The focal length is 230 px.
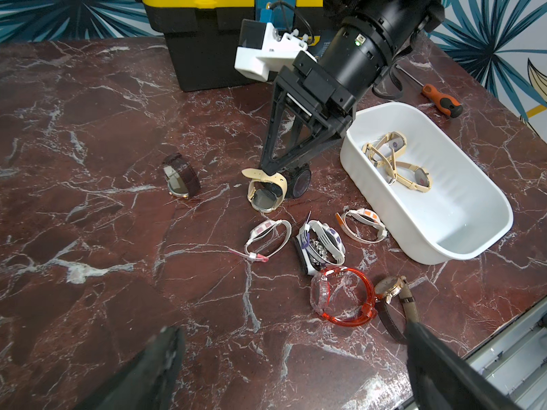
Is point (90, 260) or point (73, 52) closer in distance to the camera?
point (90, 260)

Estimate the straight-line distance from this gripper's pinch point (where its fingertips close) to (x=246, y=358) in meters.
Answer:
0.185

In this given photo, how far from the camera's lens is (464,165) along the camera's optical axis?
32.9 centimetres

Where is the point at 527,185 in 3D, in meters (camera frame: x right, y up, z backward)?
(0.490, 0.035, -0.399)

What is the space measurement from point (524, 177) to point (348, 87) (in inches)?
18.71

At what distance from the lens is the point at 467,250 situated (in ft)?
0.887

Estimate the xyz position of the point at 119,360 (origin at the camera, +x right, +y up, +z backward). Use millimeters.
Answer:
(-150, -143, -240)

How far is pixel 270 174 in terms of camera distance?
0.239 m

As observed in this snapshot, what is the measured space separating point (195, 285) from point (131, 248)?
9.0cm

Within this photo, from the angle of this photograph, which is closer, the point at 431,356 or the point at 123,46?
the point at 431,356

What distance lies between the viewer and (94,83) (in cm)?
42.5

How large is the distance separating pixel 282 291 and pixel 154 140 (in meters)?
0.291

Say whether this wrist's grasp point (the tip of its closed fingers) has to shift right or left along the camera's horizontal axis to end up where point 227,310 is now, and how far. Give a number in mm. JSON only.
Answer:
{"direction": "left", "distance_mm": 60}

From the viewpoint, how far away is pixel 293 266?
296 millimetres

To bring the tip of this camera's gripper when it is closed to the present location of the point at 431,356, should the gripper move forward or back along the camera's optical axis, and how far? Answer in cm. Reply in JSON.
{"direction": "back", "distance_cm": 2.2}

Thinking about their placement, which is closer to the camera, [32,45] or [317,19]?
[317,19]

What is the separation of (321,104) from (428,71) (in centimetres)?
56.8

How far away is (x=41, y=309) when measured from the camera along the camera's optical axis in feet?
0.845

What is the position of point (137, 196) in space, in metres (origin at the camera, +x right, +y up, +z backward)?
(-0.181, 0.011, -0.327)

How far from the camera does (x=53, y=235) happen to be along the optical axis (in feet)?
0.966

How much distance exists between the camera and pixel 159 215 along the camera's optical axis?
0.316m

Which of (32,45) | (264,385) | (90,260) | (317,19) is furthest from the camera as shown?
(32,45)

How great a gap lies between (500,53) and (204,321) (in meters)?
0.870

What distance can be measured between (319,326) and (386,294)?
0.281 feet

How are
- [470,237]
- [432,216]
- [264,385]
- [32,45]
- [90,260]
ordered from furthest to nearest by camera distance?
[32,45] → [432,216] → [470,237] → [90,260] → [264,385]

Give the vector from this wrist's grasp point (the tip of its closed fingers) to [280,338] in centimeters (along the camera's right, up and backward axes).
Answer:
(0.0, -8.9, -16.1)

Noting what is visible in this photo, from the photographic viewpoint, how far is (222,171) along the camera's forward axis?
0.358 metres
